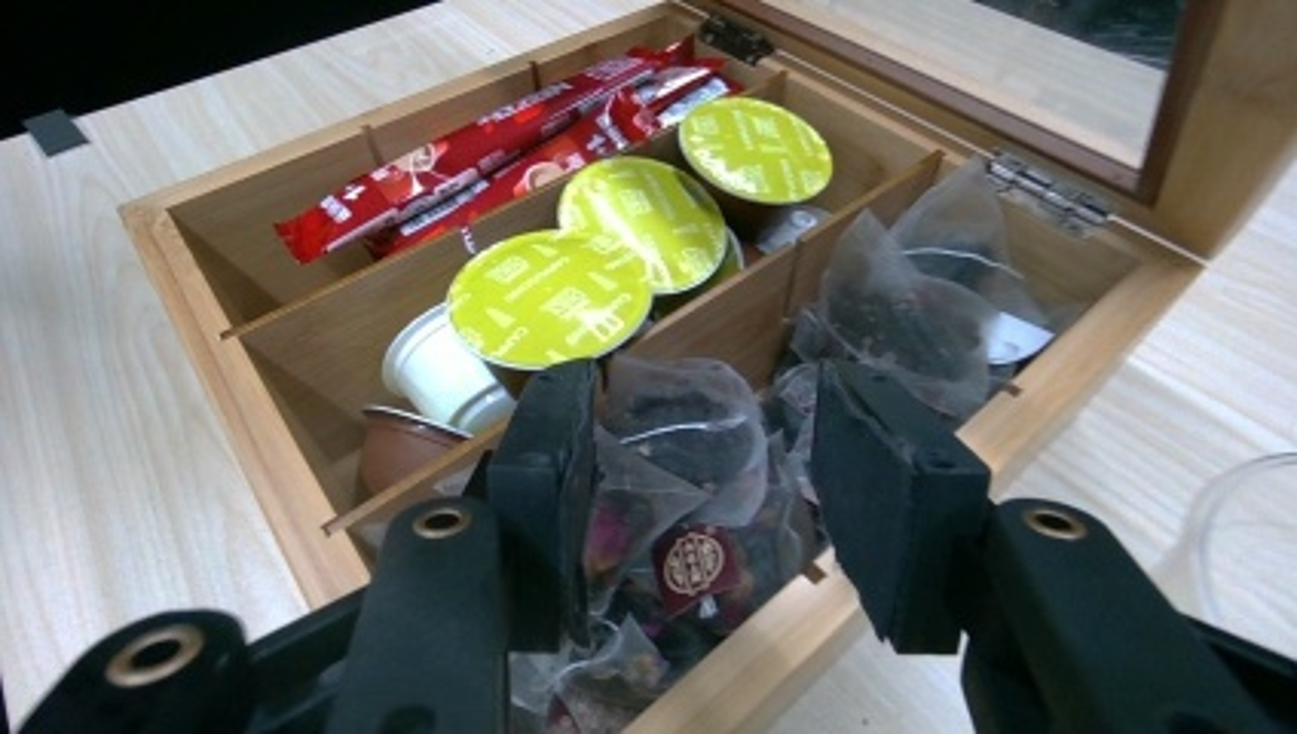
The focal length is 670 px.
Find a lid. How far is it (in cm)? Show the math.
Pixel: (552, 298)
Edge pixels: (450, 319), (647, 276)
Size in pixels = √((647 − 450)² + (319 − 276)²) = 202 px
Actual size ≈ 5.1 cm
Depth = focal length × actual size ÷ size in pixels = 670 × 5.1 ÷ 202 = 16.9 cm
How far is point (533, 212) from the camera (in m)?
0.208
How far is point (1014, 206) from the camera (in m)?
0.202
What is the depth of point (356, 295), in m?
0.186
